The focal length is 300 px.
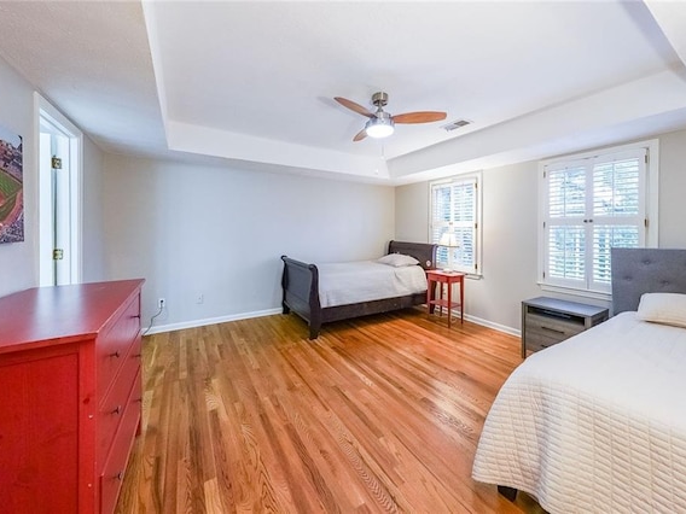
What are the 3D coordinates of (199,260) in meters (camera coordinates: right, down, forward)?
(-1.90, 0.04, 4.06)

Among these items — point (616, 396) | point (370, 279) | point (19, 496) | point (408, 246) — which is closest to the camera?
point (19, 496)

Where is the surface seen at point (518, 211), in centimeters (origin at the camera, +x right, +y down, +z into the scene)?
(215, -55, 362)

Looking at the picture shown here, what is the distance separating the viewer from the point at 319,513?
1373 millimetres

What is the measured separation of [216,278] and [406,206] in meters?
3.31

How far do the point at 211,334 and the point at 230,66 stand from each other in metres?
2.91

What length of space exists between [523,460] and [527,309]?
208 cm

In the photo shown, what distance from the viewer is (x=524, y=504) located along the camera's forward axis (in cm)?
140

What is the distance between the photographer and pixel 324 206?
4891mm

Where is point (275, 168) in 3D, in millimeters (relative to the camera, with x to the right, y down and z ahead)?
(-882, -1178, 4013)

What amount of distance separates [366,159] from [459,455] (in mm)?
3791

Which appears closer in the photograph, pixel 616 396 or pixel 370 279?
pixel 616 396

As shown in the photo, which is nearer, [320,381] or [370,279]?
[320,381]

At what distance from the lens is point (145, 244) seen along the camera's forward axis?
3.73 metres

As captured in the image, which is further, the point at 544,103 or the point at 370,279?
the point at 370,279

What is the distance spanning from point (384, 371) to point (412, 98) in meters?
2.41

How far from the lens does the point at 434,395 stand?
235 cm

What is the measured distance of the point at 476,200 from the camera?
408 cm

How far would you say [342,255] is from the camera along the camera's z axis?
16.9 feet

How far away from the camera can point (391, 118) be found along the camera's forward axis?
2.46m

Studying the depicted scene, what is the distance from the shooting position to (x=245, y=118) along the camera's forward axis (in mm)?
3040

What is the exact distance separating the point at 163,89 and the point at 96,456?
2410 mm

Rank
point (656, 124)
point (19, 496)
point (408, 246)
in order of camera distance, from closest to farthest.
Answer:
point (19, 496) → point (656, 124) → point (408, 246)
